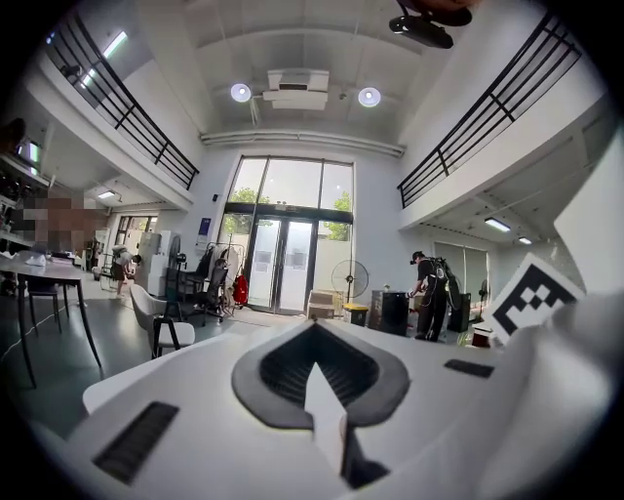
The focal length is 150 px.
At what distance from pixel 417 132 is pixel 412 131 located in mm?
235

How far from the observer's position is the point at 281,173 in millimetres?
3783

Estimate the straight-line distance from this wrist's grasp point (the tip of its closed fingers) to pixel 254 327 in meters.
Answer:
2.652

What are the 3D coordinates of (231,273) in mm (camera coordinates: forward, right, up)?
(2811, -1638, -501)

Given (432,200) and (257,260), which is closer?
(432,200)

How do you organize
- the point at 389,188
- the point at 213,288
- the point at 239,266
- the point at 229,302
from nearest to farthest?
the point at 213,288 → the point at 229,302 → the point at 239,266 → the point at 389,188

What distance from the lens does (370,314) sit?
8.885 ft

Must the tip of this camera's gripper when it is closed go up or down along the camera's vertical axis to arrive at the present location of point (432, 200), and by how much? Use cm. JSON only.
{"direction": "up", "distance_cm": 98.4}

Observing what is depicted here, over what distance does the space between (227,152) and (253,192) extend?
159.0 cm

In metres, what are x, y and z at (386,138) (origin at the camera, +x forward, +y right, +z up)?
(3.561, 2.272, 3.367)

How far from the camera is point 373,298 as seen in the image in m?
2.743

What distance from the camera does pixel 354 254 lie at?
325.5 cm

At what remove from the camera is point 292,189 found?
3.701 metres

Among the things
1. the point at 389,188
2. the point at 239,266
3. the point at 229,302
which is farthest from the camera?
the point at 389,188

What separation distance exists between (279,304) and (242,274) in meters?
1.062

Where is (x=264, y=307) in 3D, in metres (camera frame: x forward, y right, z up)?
(3.201, -1.072, -1.326)

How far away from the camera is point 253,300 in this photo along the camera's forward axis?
324.1 cm

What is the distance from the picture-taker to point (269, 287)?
3306 millimetres

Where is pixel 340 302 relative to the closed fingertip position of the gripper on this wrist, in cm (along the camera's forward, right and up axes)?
(274.5, 58.5, -100.8)

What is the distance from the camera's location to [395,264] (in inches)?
127.16

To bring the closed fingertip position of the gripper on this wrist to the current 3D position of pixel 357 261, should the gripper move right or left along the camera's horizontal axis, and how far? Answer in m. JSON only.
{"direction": "right", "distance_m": 1.025}

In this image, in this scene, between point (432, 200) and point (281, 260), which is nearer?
point (432, 200)

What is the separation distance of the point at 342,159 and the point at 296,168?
4.451 feet

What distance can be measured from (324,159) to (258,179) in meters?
1.944

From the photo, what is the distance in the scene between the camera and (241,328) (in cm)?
208.6

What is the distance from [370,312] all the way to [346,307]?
640 millimetres
